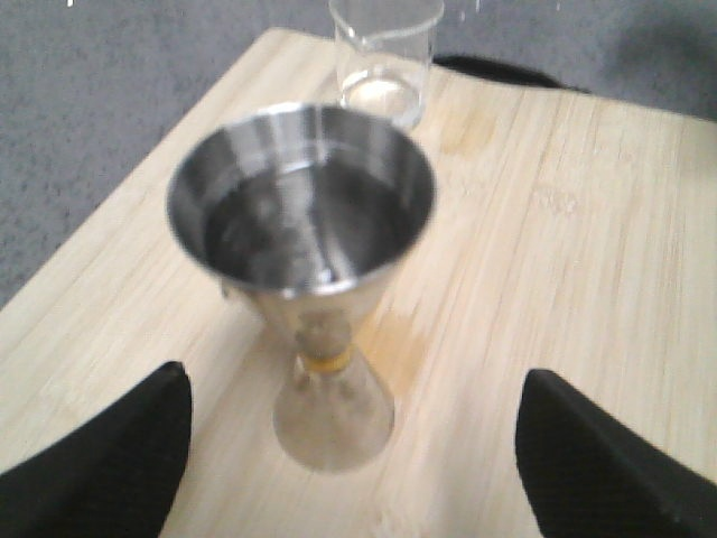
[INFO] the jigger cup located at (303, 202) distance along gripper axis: 3 cm.
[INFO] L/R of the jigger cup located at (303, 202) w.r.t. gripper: Left.
